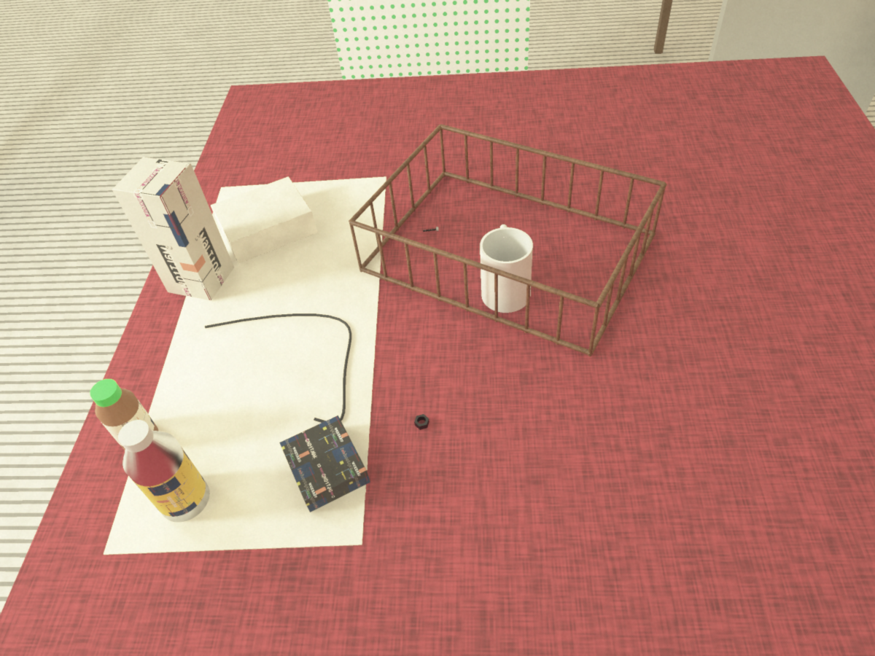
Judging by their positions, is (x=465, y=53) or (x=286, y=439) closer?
(x=286, y=439)

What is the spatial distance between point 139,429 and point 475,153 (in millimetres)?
748

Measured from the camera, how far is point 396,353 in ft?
2.962

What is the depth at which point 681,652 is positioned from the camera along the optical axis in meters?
0.641

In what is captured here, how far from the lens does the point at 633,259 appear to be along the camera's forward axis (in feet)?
3.039

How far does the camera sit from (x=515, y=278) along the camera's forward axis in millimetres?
840

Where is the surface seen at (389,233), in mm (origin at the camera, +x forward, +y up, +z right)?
(910, 128, -66)

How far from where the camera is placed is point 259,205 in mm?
1059

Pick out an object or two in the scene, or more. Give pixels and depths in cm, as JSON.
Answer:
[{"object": "box", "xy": [175, 227], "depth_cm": 88.3}, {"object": "bottle", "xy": [163, 471], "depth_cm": 69.2}]

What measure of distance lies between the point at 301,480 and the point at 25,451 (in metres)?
1.511

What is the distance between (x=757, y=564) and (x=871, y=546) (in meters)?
0.120

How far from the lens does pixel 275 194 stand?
1.074 meters

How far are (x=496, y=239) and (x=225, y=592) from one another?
0.544 m

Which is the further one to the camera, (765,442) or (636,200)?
(636,200)

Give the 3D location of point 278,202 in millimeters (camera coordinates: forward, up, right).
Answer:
(1060, 198, -250)

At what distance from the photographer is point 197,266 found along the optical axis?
0.944 meters

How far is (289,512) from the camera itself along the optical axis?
2.502 ft

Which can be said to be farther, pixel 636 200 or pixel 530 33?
pixel 530 33
